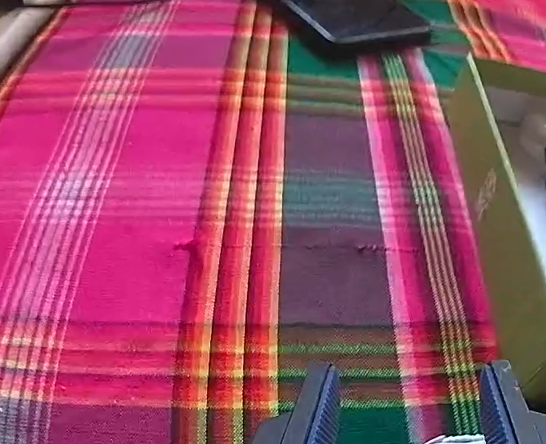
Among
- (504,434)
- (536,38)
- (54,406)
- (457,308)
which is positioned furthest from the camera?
(536,38)

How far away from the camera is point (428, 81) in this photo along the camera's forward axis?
0.24 m

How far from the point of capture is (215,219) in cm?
17.6

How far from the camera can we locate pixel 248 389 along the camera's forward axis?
0.448 ft

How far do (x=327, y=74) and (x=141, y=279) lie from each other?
0.456ft

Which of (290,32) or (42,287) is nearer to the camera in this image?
(42,287)

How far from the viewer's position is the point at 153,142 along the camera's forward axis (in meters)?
0.20

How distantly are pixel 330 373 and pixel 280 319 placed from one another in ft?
0.14

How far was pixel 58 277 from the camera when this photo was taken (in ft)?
0.52

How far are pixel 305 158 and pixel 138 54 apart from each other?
0.382ft

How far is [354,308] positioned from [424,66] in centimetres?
15.6

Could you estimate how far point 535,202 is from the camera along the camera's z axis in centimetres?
18.5

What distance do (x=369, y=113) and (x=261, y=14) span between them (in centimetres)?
10.8

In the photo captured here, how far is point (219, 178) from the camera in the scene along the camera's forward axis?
0.622 ft

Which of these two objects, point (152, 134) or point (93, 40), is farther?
point (93, 40)

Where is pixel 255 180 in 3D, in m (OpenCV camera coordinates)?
(-0.007, -0.016, 0.190)

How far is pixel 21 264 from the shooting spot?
16.2cm

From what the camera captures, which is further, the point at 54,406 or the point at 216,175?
the point at 216,175

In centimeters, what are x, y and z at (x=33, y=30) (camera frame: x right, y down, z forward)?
(-15.7, -11.7, 26.8)

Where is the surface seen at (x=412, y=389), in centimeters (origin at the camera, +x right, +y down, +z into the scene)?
(4.0, 5.0, 13.6)

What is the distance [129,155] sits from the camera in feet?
0.65

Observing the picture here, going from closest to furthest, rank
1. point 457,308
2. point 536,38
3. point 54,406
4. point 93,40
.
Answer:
point 54,406 < point 457,308 < point 93,40 < point 536,38

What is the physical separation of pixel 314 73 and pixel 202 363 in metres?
0.15
